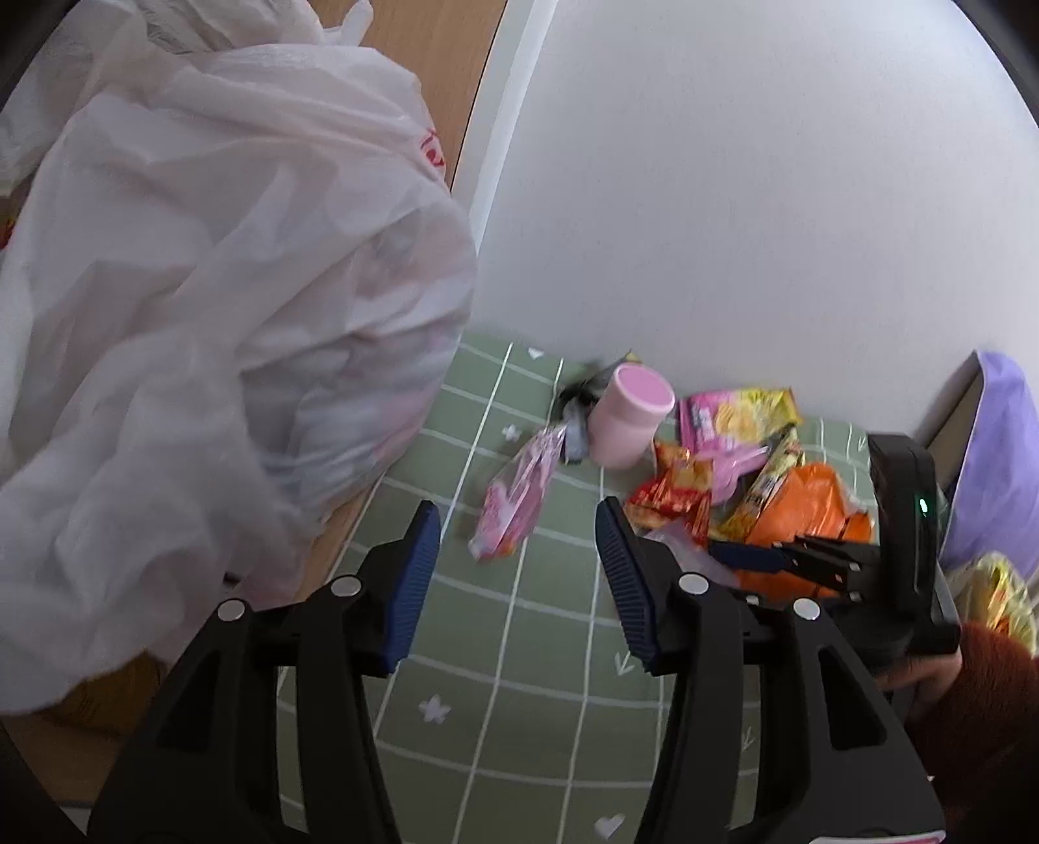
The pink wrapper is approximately 38 millimetres in width.
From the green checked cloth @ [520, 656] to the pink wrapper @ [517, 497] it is 107 millimetres.
